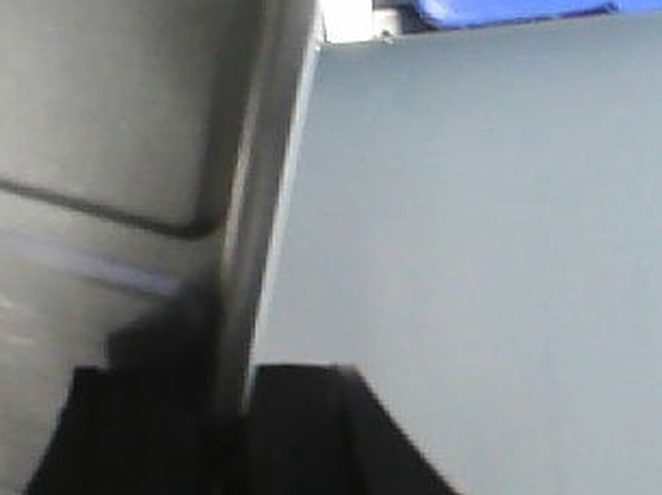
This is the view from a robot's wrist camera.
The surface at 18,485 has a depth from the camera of 0.141 m.
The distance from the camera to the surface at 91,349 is 0.130 m.
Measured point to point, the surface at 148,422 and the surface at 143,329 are 0.026 m apart.
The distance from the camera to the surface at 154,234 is 0.124 m.
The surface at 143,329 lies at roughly 0.128 m from the camera.
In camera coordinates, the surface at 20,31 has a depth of 0.119 m.
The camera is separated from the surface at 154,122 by 0.120 m.
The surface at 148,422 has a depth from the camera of 0.104 m.
